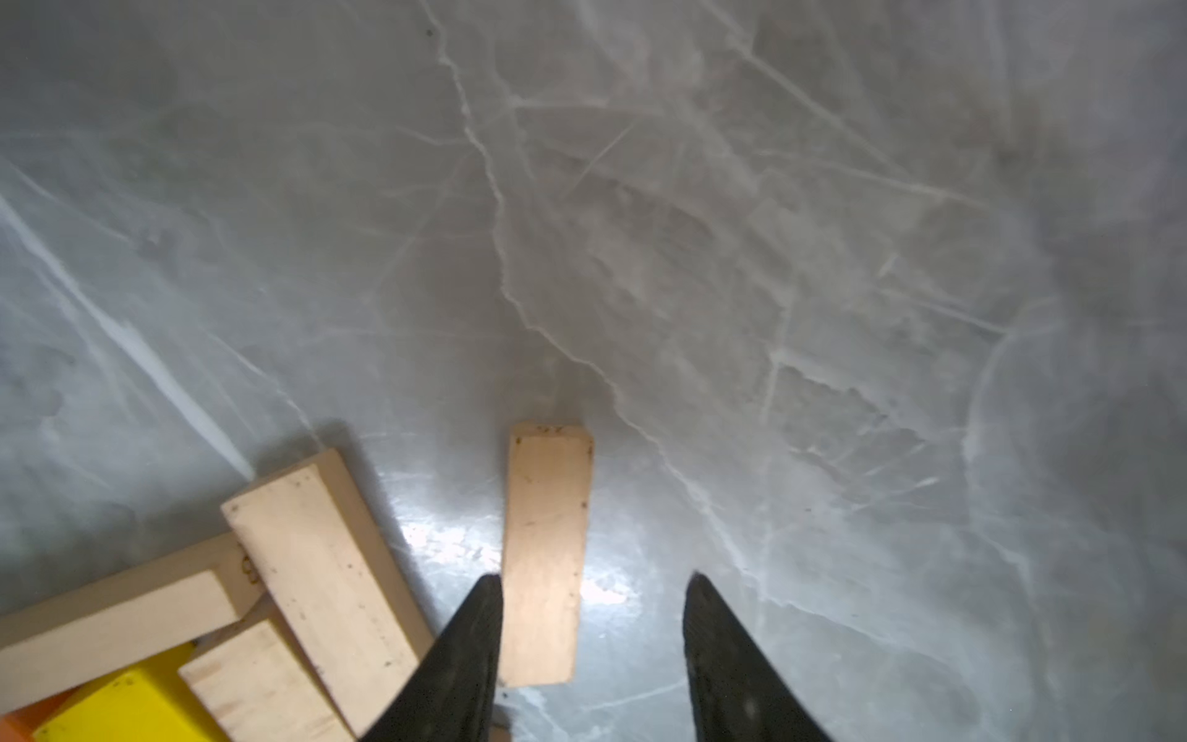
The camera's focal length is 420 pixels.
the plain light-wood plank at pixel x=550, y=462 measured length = 0.075 m
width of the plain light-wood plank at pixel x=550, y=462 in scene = 0.024 m
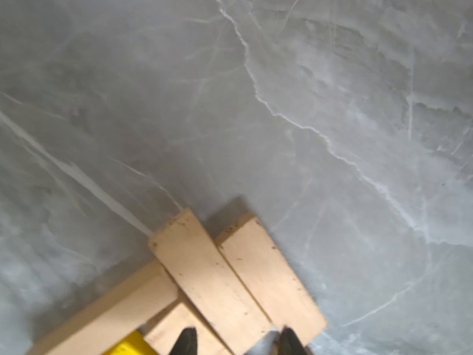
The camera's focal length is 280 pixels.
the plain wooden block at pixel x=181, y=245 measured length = 0.079 m
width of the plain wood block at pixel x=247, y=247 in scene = 0.024 m
